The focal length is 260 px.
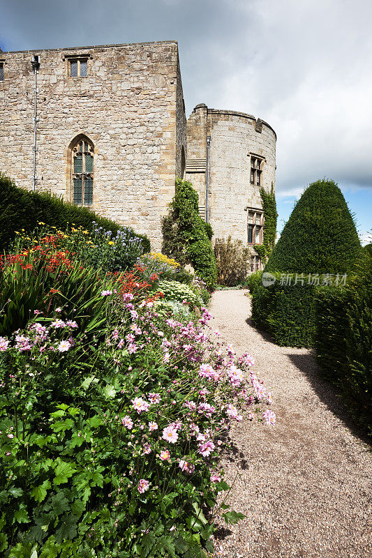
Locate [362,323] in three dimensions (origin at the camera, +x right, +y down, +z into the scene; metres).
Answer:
(1.82, 0.46, 2.68)

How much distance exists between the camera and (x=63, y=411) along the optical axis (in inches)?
61.0

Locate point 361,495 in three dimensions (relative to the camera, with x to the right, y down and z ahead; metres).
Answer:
(1.33, 1.64, 1.97)

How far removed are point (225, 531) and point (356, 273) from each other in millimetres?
2968

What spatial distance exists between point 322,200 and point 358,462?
170 inches

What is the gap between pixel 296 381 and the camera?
3.79 m

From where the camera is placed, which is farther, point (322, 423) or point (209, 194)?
point (209, 194)

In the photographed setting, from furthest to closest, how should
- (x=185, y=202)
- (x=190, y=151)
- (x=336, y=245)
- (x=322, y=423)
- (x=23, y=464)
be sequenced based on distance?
(x=190, y=151) > (x=185, y=202) > (x=336, y=245) > (x=322, y=423) > (x=23, y=464)

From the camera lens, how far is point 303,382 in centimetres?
378

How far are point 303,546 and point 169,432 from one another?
1184mm

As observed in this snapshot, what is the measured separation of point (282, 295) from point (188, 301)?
1929mm

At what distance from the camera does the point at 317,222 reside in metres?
4.95

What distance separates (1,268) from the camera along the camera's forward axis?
9.47 feet

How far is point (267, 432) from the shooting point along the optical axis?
2664 millimetres

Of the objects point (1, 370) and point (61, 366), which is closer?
point (1, 370)

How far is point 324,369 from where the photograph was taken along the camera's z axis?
378 cm

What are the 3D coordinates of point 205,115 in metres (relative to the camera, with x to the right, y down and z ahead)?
(1.14, -9.57, 15.19)

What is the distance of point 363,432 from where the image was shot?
106 inches

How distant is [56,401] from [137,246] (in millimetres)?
5607

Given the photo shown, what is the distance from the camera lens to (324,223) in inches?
194

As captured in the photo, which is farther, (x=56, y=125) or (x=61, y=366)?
(x=56, y=125)

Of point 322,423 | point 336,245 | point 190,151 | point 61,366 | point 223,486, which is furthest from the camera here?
point 190,151

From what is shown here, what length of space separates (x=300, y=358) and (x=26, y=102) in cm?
1337
